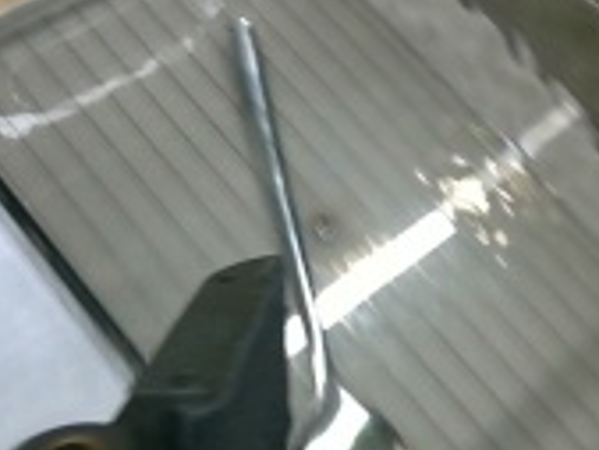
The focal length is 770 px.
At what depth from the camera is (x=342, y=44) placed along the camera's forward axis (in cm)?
28.1

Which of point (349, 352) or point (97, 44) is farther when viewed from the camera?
point (97, 44)

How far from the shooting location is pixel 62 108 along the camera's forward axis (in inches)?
10.30

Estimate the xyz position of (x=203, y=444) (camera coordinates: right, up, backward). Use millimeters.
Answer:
(-8, -20, -69)

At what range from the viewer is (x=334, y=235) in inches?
9.74

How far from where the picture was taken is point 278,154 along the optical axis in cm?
26.0

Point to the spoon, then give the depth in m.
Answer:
(313, 331), 0.233 m

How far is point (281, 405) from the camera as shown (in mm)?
94

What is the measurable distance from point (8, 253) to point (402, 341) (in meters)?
0.120

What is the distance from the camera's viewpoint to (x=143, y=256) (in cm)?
24.0

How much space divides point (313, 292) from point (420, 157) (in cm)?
6.2

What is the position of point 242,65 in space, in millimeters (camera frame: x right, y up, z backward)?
(-19, 55, -275)

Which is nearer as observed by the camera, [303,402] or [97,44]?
[303,402]

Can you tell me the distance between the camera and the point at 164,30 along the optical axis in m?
0.279

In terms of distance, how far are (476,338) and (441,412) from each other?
0.027 meters

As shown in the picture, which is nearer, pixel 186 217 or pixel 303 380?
pixel 303 380

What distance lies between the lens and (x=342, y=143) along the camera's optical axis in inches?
10.36

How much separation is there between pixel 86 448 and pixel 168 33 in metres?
0.228
